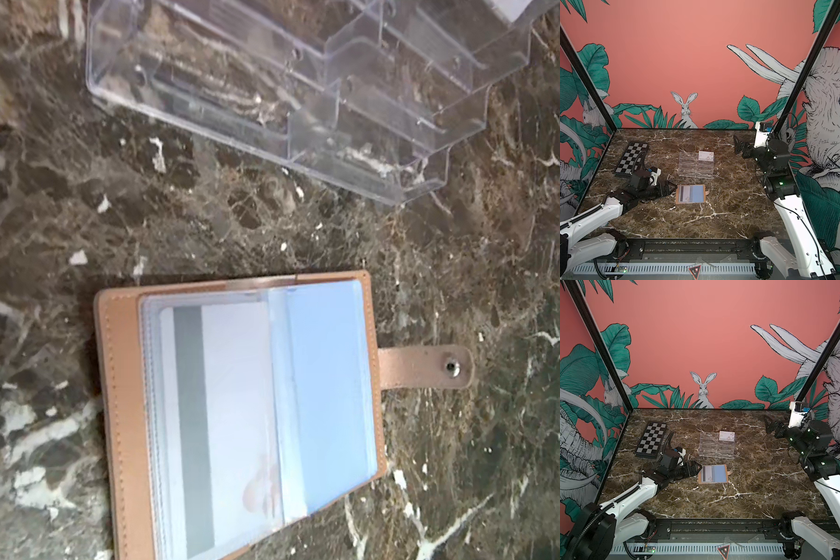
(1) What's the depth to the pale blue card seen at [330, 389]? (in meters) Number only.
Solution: 0.237
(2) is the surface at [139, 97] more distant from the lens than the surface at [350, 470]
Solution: no
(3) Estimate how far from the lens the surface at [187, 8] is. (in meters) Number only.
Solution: 0.206
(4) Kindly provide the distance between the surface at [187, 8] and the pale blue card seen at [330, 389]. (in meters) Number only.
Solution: 0.167
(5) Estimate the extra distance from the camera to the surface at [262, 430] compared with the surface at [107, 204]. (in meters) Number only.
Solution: 0.030
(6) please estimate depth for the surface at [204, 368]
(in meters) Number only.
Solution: 0.185
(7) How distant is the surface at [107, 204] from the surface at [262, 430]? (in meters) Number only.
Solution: 0.104
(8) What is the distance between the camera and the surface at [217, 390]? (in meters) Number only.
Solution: 0.189
